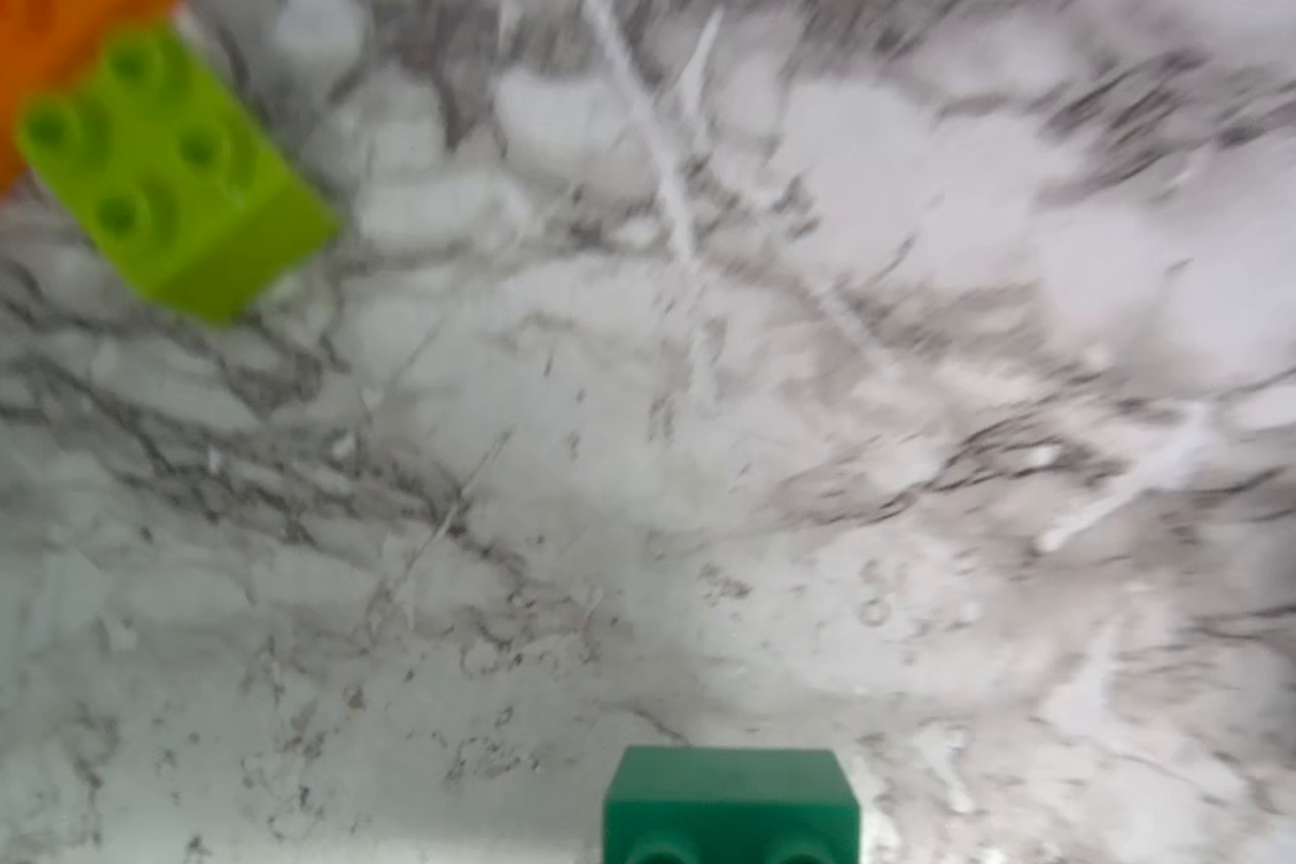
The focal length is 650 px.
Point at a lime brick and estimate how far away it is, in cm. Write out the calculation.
Position in the image: (147, 147)
Endpoints: (96, 242), (247, 114)
Size in pixels = √((247 − 96)² + (242 − 114)²) = 198 px
Real size ≈ 3.0 cm
Depth = focal length × real size ÷ size in pixels = 650 × 3.0 ÷ 198 = 9.8 cm
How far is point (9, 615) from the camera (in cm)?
11.8
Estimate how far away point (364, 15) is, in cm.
12.1
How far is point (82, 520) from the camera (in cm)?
11.9
